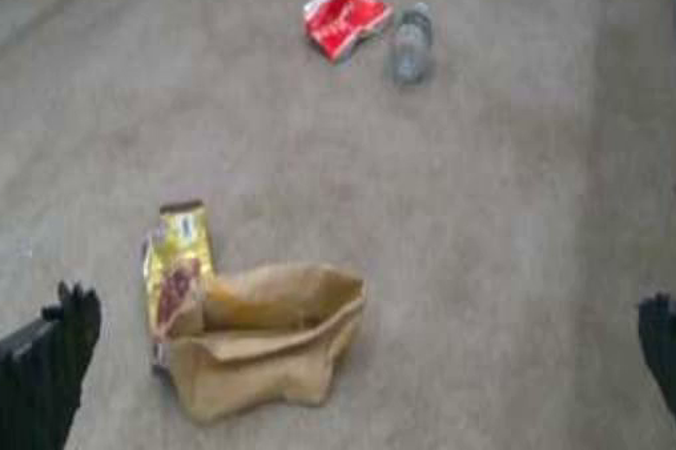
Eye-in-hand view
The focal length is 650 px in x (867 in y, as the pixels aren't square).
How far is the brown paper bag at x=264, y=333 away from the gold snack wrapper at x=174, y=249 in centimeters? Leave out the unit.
17
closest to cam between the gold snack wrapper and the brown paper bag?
brown paper bag
